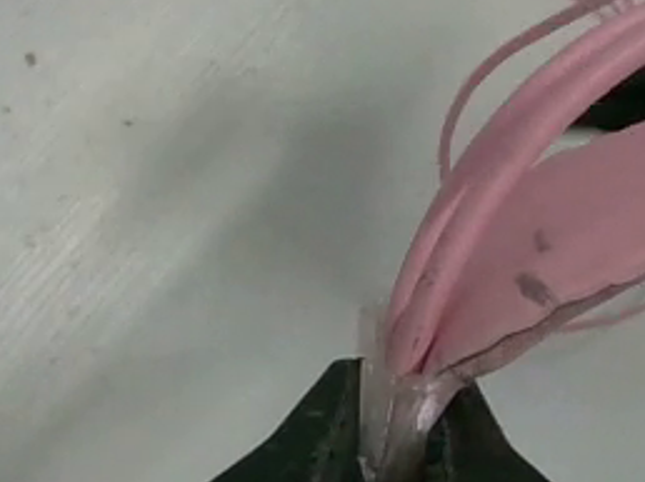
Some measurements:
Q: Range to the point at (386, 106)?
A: 488 millimeters, roughly.
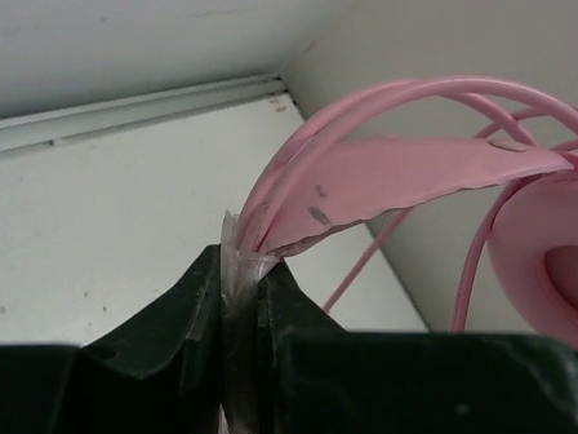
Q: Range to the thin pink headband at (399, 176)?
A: 140 millimeters, roughly.
